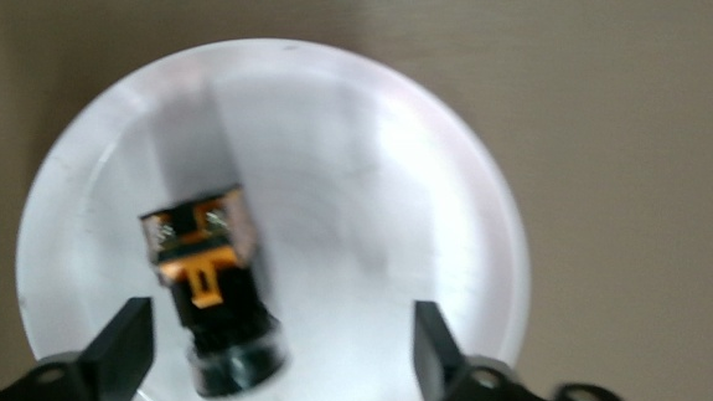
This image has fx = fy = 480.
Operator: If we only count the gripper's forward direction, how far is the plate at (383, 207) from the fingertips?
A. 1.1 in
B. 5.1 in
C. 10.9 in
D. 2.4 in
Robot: A.
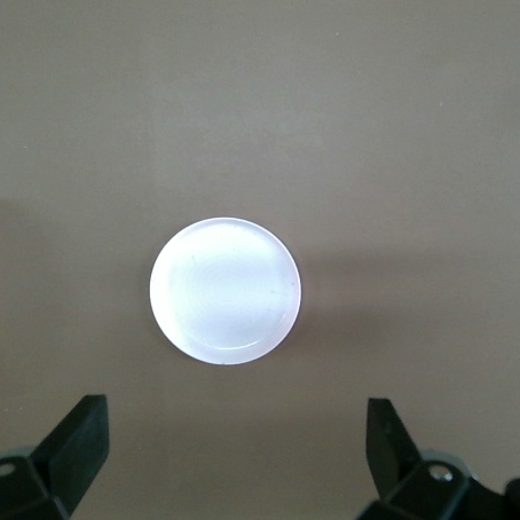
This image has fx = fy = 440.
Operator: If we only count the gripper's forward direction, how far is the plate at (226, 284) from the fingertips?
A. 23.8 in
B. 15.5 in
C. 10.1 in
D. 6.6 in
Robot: B.
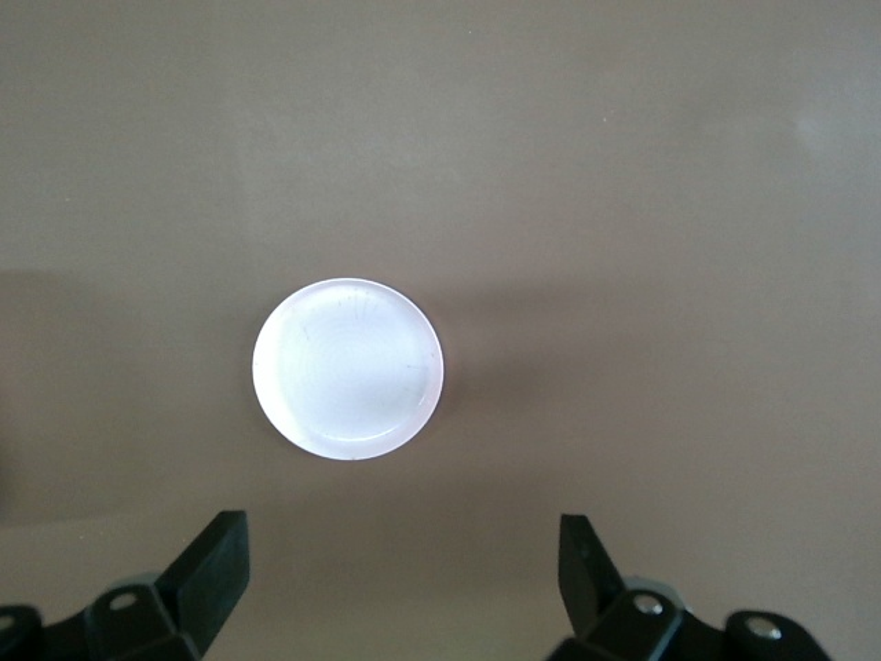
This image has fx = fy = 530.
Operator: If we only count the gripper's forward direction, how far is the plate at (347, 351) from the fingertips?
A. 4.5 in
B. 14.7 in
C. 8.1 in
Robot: B.
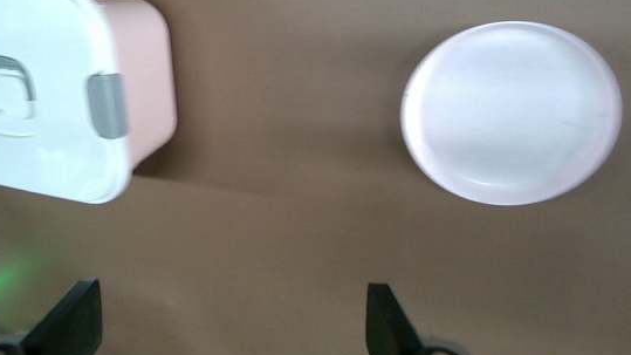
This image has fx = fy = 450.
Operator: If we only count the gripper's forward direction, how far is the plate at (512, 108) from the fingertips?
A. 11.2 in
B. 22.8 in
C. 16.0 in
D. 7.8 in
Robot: A.
